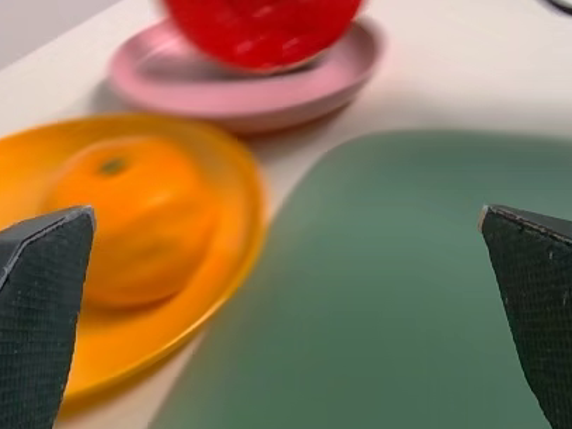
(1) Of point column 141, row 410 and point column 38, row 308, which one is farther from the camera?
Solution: Point column 141, row 410 is further away.
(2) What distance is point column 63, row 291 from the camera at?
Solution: It's about 8.6 cm away.
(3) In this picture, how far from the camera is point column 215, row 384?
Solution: It's roughly 21.6 cm from the lens.
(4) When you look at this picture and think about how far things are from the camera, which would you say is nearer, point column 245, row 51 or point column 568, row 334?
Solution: Should be point column 568, row 334.
